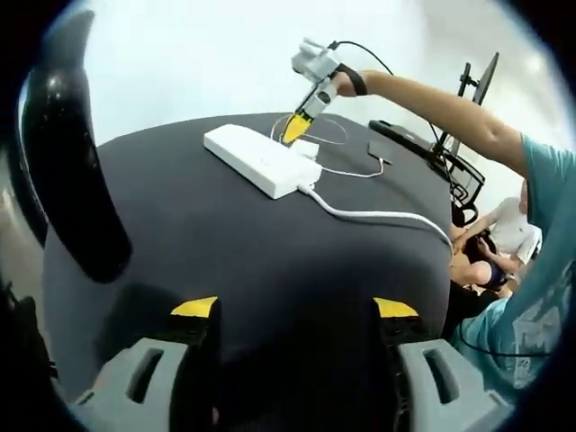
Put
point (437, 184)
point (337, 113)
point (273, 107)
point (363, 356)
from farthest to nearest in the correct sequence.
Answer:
1. point (337, 113)
2. point (273, 107)
3. point (437, 184)
4. point (363, 356)

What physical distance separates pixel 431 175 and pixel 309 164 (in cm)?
58.4

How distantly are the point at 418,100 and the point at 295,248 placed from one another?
0.311 metres

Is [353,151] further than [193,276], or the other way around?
[353,151]

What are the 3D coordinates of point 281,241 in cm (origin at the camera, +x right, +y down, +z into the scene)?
(-1.2, 2.5, 19.1)

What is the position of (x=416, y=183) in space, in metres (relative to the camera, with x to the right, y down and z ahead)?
(0.341, -0.094, 0.441)

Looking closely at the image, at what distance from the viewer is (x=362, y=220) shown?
0.248 m

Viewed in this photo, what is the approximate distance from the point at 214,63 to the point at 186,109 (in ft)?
0.519

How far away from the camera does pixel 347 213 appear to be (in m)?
0.229

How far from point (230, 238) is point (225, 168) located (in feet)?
0.451

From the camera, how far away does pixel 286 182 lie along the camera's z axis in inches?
9.33

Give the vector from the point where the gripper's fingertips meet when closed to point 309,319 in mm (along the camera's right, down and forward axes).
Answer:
(15, 31, 11)

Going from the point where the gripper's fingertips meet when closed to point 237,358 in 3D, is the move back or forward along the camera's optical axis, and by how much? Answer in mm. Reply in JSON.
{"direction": "back", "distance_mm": 24}

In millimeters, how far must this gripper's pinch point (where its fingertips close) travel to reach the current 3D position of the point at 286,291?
29

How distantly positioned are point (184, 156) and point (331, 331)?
0.331m

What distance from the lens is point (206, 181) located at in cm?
23.9

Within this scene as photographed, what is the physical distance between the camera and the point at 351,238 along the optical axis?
0.217 metres

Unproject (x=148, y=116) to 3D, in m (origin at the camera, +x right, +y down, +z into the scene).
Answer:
(-0.383, -0.268, 0.343)

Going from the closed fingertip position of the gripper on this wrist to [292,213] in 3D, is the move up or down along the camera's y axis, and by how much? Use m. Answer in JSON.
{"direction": "up", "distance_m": 0.055}

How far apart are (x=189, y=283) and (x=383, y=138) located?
3.109 ft

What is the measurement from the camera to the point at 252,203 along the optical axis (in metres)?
0.224

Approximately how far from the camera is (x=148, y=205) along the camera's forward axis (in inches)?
7.10

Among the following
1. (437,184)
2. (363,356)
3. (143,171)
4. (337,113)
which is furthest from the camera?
(337,113)

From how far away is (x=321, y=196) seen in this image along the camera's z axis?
0.882 feet

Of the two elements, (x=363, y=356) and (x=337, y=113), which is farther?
(x=337, y=113)

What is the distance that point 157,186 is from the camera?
208mm

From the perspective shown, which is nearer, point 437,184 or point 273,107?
point 437,184
